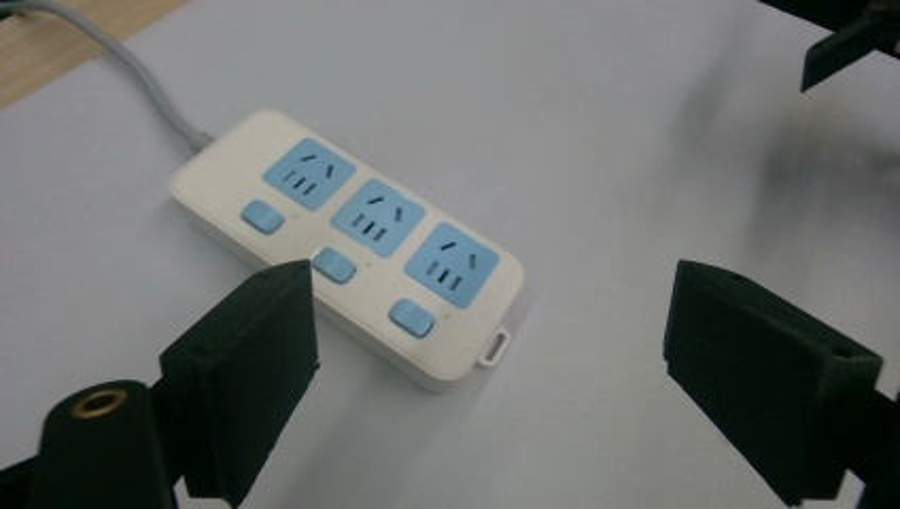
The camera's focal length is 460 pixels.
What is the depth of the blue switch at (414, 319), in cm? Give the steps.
Actual span ≈ 1.9 cm
Edges: (393, 305), (430, 330)
Span in the image = √((430 − 393)² + (330 − 305)²) = 45 px
Depth = focal length × actual span / span in the image = 460 × 1.9 / 45 = 19.4 cm
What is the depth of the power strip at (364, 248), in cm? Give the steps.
Actual span ≈ 17.5 cm
Edges: (215, 144), (504, 346)
Span in the image = √((504 − 215)² + (346 − 144)²) = 353 px
Depth = focal length × actual span / span in the image = 460 × 17.5 / 353 = 22.8 cm
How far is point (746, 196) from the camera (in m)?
0.30
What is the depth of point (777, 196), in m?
0.31
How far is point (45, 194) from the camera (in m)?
0.23
